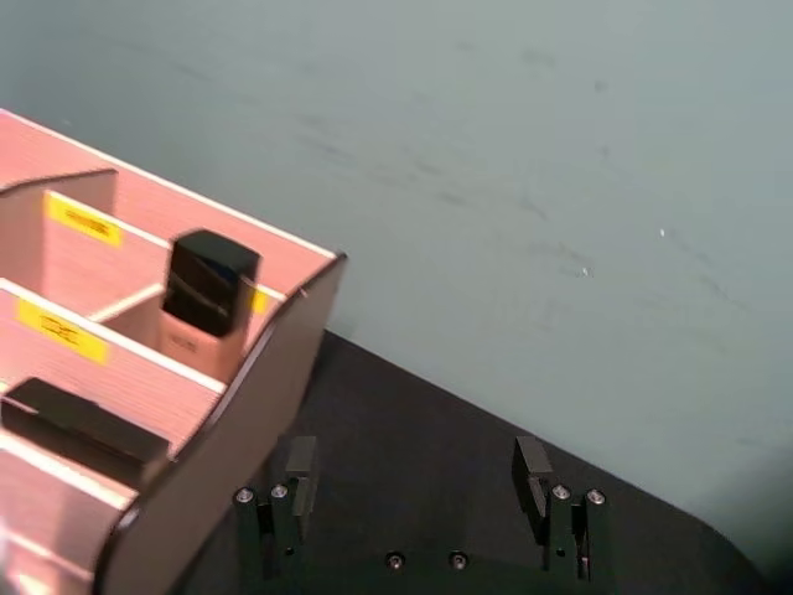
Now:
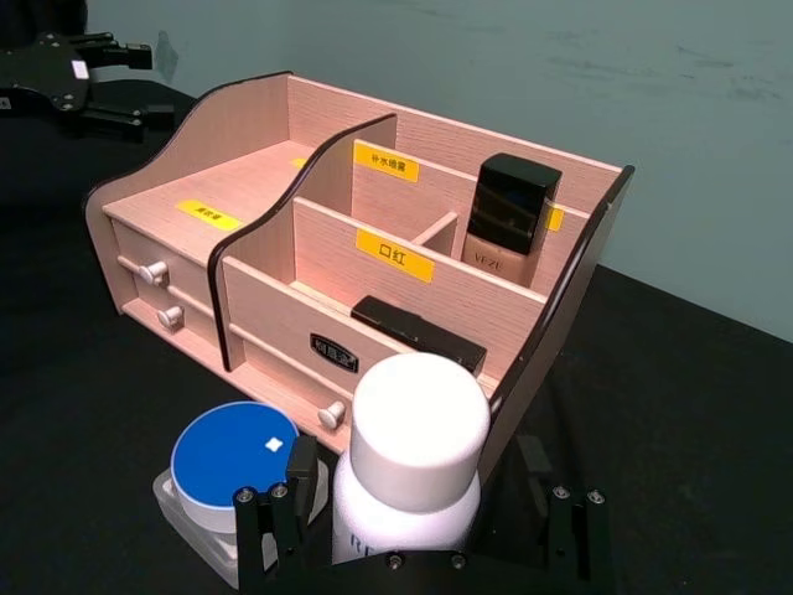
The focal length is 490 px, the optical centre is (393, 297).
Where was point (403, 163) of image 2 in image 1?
[103, 224]
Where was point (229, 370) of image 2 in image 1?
out of view
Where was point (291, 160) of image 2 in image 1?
out of view
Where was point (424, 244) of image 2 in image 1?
[104, 321]
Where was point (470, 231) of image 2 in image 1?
[164, 308]
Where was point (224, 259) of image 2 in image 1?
out of view
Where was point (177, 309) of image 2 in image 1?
out of view
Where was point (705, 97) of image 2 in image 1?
[428, 196]
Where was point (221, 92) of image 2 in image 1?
out of view
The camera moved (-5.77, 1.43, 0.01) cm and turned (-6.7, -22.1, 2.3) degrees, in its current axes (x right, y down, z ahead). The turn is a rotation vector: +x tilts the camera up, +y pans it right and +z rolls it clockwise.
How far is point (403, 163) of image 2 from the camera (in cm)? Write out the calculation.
Match in image 1: (103, 224)
Lens distortion: small
With the camera's turn undone = (103, 224) rotated by (6.7, 22.1, -2.3) degrees = (313, 184)
Disparity in x = 313 − 403 = -90 px
Pixels from centre = 313 − 393 = -80 px
Depth = (focal length × move right − pixels from centre × move ahead) ÷ disparity = (490 × (-5.77) − (-80) × 0.01) ÷ (-90) = (-2827.3 − (-0.8)) ÷ (-90) = -2826.5 ÷ (-90) = 31.4 cm
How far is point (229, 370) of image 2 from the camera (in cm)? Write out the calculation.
Match in image 1: out of view, so can't triangulate
Estimated depth ≈ 30.6 cm
